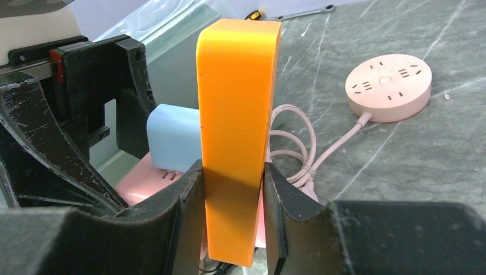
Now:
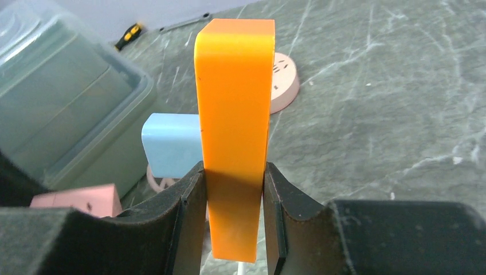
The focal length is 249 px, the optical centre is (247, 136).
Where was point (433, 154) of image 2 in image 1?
out of view
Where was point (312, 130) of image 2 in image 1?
[436, 151]
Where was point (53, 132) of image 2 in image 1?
[181, 97]
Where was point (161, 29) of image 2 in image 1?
[280, 17]
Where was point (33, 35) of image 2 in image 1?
[187, 11]
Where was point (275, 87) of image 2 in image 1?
[400, 94]
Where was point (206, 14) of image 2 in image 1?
[329, 6]
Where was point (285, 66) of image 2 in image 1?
[418, 72]
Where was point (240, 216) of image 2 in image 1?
moved
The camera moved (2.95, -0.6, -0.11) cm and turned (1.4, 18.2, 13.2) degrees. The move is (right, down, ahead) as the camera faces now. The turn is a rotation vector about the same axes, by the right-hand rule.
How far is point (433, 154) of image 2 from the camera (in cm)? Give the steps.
Match in image 1: out of view, so can't triangulate
Depth by eye ~ 26.1 cm
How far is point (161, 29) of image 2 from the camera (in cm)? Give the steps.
Match in image 1: (280, 17)
Lens distortion: small
With the camera's turn undone = (280, 17) rotated by (-1.4, -18.2, -13.2) degrees = (173, 26)
Parallax in x = 173 - 161 = 12 px
Pixels from centre = 173 - 247 = -74 px
Depth = (focal length * move right - pixels from centre * move ahead) / parallax = (249 * 2.95 - (-74) * (-0.11)) / 12 = (734.55 - 8.14) / 12 = 726.41 / 12 = 60.5 cm
